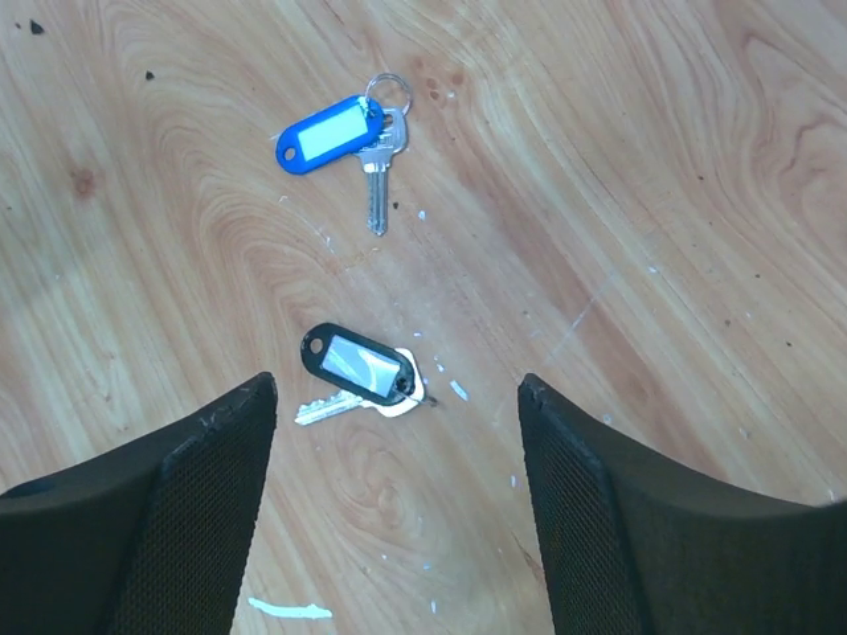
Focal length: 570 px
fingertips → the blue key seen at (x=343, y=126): 0.131 m
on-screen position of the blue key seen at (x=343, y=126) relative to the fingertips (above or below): above
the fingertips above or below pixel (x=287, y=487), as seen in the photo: above
